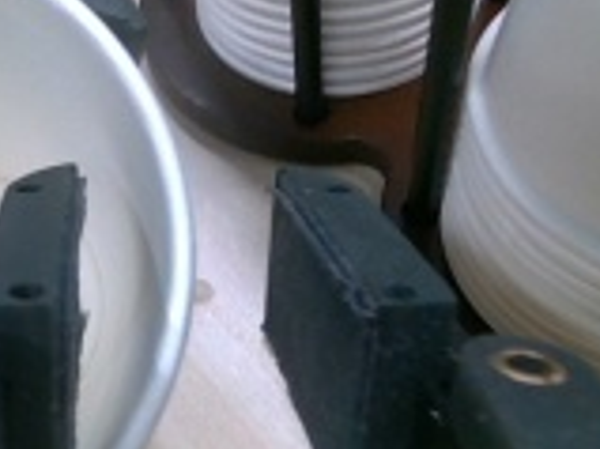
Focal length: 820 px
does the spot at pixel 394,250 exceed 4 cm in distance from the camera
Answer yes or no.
Yes
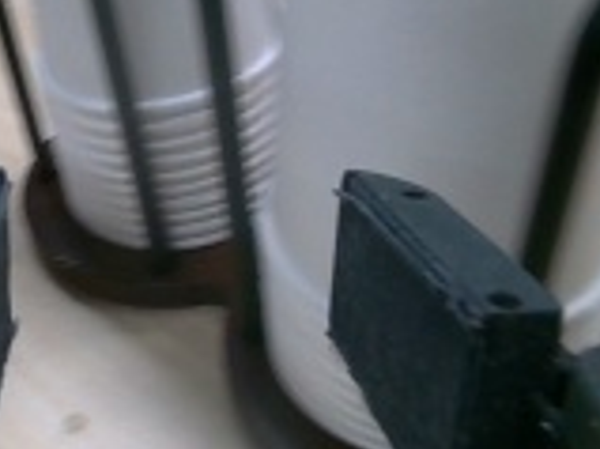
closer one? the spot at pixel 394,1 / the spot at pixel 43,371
The spot at pixel 394,1
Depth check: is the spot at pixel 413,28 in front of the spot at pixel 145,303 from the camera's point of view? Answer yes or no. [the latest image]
Yes
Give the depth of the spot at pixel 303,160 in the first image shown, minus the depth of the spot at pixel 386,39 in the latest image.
8.2 cm
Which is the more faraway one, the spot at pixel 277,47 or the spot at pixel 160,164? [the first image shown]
The spot at pixel 277,47
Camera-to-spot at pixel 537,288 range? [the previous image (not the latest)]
About 15.8 cm
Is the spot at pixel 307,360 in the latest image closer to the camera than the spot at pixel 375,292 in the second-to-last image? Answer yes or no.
No
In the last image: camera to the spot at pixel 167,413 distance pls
About 21.8 cm
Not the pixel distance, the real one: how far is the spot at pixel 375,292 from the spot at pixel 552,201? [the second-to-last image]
About 7.3 cm
